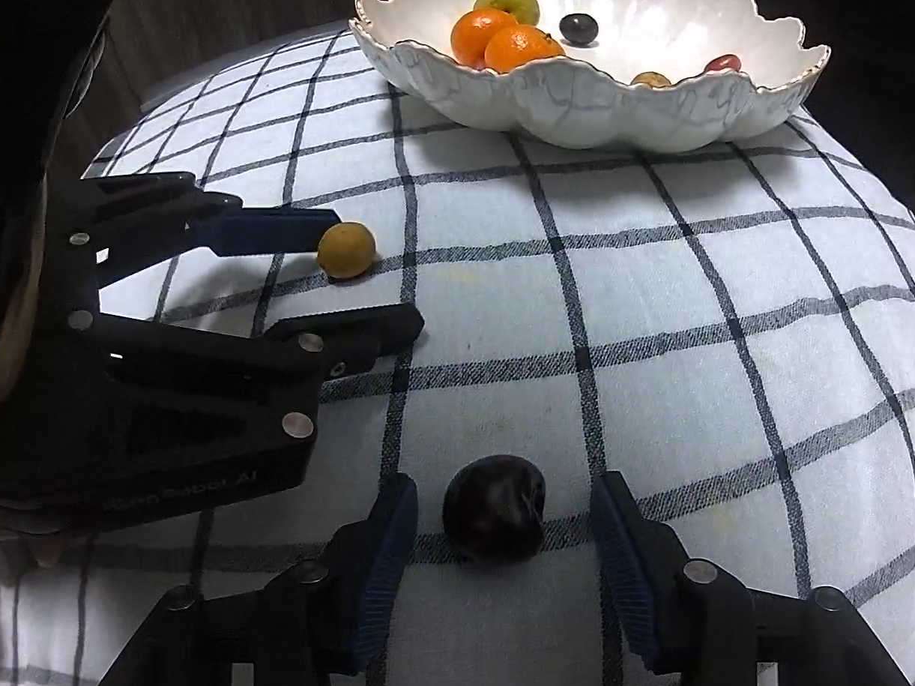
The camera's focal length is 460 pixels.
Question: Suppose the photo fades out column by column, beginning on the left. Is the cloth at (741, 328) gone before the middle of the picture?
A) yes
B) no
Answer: B

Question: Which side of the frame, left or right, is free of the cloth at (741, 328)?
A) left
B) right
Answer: A

